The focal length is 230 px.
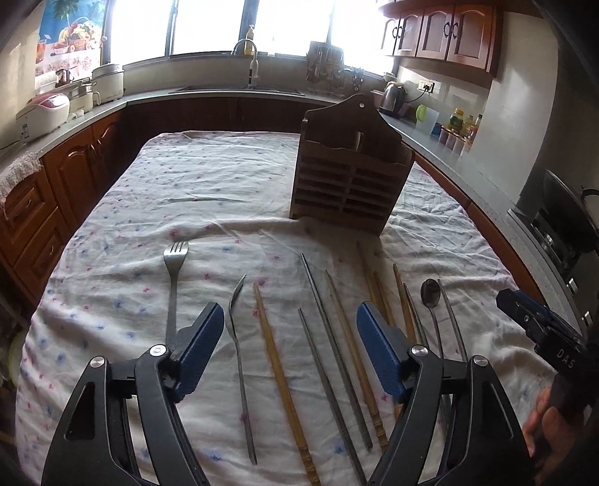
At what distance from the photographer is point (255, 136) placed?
542mm

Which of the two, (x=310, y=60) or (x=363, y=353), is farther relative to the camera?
(x=310, y=60)

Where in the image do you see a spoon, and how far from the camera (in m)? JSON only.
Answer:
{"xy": [430, 295], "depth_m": 0.244}

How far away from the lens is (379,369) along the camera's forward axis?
0.263 feet

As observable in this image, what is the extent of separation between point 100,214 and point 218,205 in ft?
0.66

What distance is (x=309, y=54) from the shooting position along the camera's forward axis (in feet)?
3.89

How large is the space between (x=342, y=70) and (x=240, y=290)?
1677mm

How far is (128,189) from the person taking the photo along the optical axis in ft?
1.08

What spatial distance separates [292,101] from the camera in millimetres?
1080

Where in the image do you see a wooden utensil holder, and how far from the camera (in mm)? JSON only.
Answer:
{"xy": [350, 175], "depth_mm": 272}

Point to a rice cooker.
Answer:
[40,111]

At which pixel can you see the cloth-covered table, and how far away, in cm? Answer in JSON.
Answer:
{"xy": [210, 186], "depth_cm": 35.9}

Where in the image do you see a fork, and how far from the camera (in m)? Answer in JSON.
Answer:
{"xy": [172, 283], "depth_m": 0.217}

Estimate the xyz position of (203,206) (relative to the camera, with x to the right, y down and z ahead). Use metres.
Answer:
(-0.124, -0.057, 0.318)

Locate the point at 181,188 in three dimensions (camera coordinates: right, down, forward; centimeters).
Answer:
(-17.7, -9.5, 34.8)

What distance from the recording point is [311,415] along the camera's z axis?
0.15 meters

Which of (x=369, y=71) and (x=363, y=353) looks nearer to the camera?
(x=363, y=353)

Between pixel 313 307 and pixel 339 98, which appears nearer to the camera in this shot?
pixel 313 307

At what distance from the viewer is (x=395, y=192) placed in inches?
10.96

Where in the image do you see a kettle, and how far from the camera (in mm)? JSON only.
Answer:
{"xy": [393, 97], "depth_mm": 1107}

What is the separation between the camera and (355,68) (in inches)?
48.82

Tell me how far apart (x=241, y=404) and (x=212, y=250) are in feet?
0.56

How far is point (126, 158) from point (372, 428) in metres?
1.60
